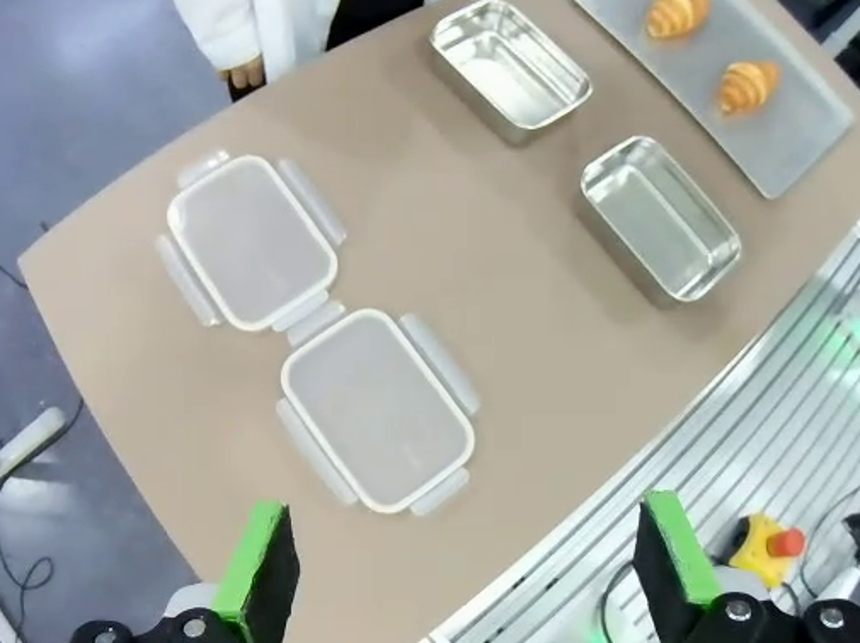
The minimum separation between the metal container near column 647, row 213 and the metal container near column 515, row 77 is 6.6 centimetres.
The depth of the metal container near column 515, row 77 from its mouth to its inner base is 5.1 centimetres.
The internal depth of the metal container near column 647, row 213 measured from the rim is 5.1 centimetres.
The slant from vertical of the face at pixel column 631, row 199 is 88 degrees.
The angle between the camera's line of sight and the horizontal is 73 degrees.
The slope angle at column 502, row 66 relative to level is 3 degrees.
